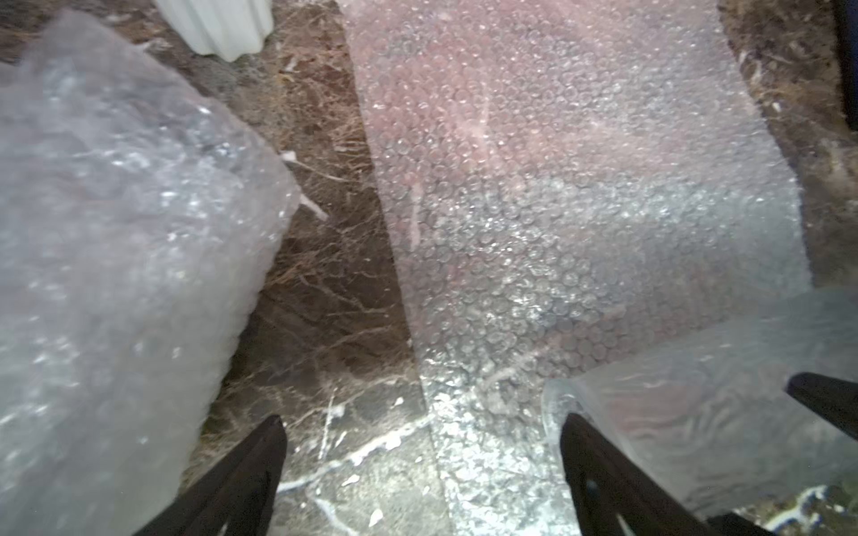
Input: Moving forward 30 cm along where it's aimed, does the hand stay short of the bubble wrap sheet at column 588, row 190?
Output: No
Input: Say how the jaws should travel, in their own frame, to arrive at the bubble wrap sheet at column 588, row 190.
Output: Go 0.115 m to the right, 0.035 m up and 0.143 m forward.
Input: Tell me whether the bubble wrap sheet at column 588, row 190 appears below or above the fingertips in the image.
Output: The bubble wrap sheet at column 588, row 190 appears above the fingertips in the image.
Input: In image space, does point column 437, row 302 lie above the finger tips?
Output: Yes.
